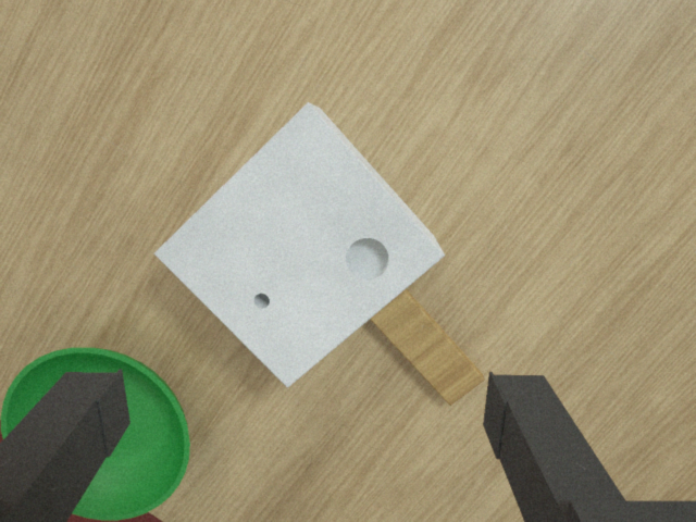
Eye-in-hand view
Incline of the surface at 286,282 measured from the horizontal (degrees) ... 0
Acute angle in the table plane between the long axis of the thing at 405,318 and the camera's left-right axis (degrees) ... 48
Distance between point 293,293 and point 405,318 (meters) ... 0.07
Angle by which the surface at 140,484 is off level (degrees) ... 51
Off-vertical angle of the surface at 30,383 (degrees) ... 30
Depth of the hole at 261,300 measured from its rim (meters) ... 0.01
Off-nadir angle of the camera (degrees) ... 14
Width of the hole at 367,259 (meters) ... 0.02
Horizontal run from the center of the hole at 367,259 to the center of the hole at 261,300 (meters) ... 0.05
